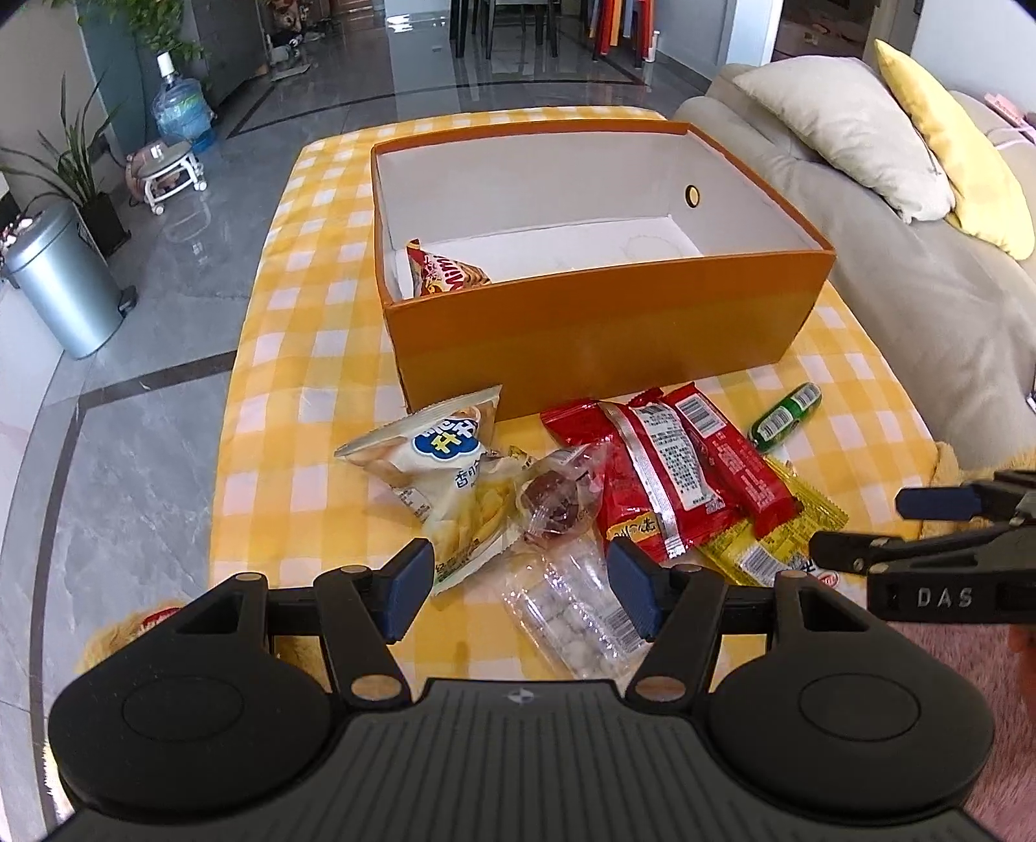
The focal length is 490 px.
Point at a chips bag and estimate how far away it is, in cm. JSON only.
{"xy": [433, 457], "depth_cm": 22.9}
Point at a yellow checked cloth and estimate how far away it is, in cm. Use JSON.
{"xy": [315, 378], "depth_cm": 33.3}
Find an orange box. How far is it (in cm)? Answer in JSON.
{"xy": [591, 229], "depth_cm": 44.0}
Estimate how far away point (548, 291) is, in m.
0.234
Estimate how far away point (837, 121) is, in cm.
53.6
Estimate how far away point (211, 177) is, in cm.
143.3
